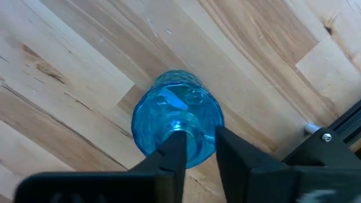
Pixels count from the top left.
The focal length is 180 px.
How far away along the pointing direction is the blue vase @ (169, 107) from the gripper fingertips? ~1 centimetre.
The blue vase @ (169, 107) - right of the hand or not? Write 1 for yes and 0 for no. 0
